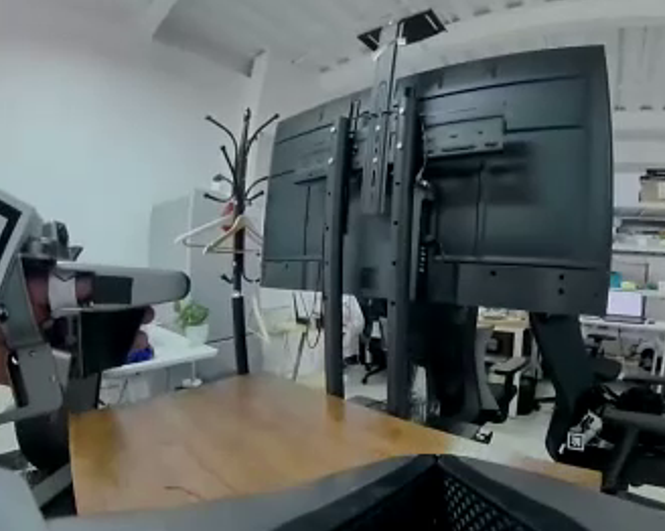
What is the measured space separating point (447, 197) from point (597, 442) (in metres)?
0.978

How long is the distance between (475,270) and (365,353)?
2974 mm

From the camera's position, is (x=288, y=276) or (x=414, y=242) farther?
(x=288, y=276)

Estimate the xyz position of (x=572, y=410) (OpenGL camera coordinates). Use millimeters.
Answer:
(822, -511, -768)

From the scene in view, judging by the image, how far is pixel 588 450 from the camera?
671mm

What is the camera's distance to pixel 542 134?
1.826 feet

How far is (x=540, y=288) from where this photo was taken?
1.708 ft

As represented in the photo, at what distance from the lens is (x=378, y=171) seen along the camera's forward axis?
2.491ft

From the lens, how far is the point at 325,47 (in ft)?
8.139

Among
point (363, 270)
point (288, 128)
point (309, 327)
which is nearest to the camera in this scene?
point (363, 270)

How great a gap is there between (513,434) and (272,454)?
1.831 meters

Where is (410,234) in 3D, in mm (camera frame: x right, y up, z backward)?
(168, 72, -666)

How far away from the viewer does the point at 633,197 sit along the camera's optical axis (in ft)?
6.968

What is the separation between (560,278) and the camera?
497 mm

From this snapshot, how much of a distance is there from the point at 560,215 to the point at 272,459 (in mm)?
734

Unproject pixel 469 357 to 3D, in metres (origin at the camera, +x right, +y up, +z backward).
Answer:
(0.508, -0.351, -1.043)

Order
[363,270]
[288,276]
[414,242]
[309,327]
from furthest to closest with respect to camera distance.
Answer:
[309,327] → [288,276] → [363,270] → [414,242]

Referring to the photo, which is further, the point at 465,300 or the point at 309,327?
the point at 309,327

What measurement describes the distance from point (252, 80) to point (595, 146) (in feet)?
9.567

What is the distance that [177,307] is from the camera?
4.269 ft

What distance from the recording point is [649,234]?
202.3 cm

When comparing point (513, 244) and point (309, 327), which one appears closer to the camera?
point (513, 244)

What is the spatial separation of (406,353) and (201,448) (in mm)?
458
